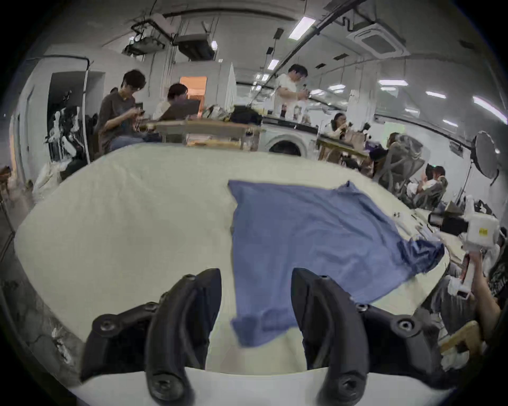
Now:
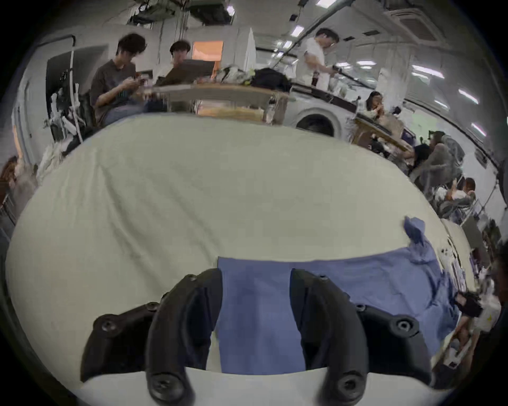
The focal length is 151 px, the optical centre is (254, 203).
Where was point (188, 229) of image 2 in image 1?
[196, 192]
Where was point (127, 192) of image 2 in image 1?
[156, 180]
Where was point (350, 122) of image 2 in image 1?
[313, 143]
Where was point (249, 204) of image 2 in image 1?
[228, 184]
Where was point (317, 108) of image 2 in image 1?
[285, 135]
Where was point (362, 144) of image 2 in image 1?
[331, 160]
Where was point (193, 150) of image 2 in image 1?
[193, 164]
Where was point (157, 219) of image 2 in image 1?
[179, 189]
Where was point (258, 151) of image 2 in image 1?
[234, 164]
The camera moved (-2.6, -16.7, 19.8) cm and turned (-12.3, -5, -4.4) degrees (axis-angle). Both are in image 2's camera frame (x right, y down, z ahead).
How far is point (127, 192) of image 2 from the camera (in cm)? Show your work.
Match in image 1: (156, 180)
Lens distortion: too large to triangulate
Estimated depth ≈ 22.3 cm
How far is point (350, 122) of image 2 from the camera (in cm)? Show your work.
Match in image 1: (313, 143)
Lens distortion: too large to triangulate
Estimated depth ≈ 96.0 cm
